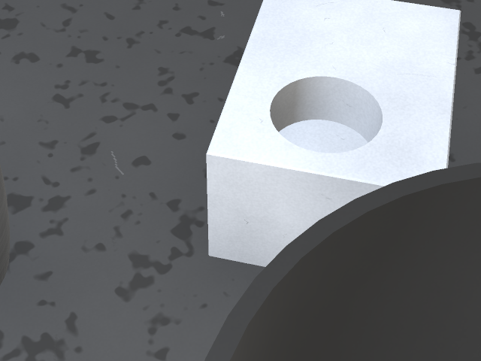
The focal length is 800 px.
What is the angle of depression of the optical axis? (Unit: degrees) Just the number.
48
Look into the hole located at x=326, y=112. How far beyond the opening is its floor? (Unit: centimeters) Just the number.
1.7
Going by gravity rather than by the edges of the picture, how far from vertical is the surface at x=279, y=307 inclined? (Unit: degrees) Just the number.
3
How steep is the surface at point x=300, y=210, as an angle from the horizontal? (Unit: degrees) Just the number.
90
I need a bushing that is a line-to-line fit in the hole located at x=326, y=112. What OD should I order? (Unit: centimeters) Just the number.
3.2
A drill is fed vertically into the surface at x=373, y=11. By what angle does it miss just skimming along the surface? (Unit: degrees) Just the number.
90
